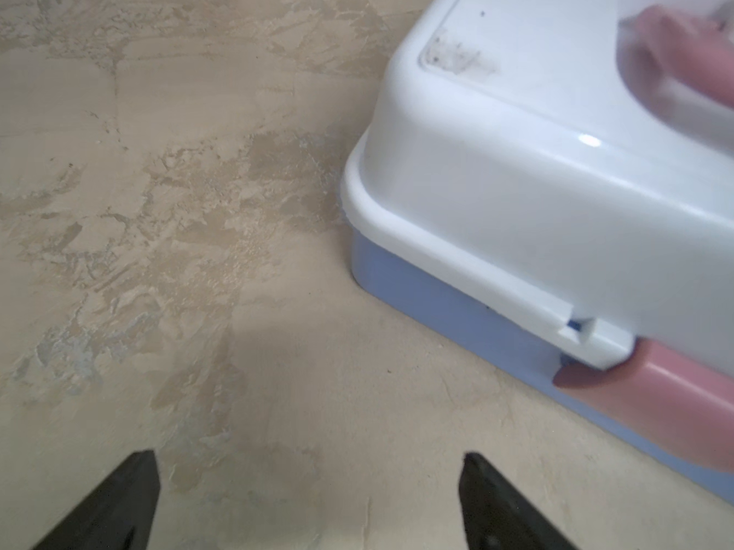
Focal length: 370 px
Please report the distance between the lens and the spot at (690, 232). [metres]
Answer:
It's 0.10 metres away.
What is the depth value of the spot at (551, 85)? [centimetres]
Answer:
Approximately 10 centimetres.
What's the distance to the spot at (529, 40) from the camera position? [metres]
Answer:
0.11 metres or so.
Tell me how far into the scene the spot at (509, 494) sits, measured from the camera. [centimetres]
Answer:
Close to 8 centimetres.
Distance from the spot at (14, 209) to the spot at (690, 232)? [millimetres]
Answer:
About 322 millimetres.
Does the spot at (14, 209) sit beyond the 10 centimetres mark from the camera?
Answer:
Yes.
